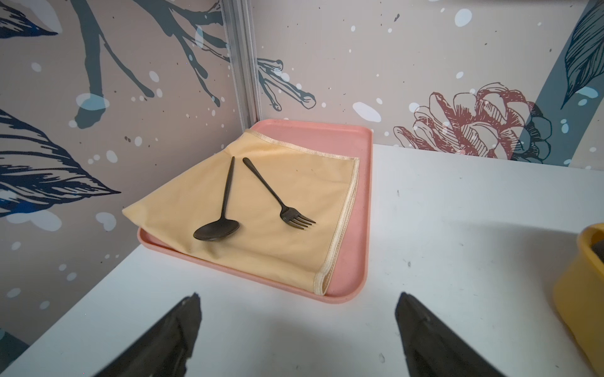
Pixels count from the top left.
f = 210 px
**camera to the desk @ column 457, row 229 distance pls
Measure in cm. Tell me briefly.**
The distance from the camera to the desk @ column 457, row 229 is 25.5 cm.

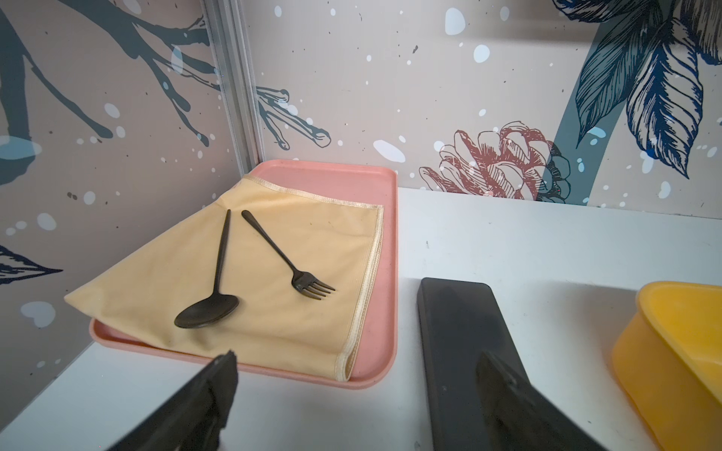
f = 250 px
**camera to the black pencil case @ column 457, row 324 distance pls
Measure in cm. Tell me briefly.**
The distance from the camera to the black pencil case @ column 457, row 324 is 21.2 cm.

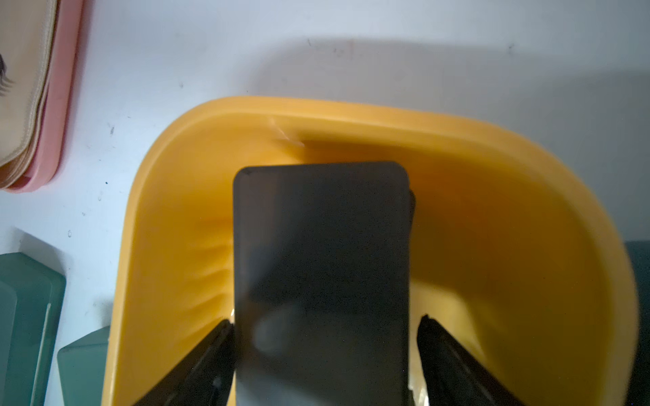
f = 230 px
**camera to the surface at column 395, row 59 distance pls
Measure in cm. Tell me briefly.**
The distance from the camera to the surface at column 395, row 59 is 12.9 cm.

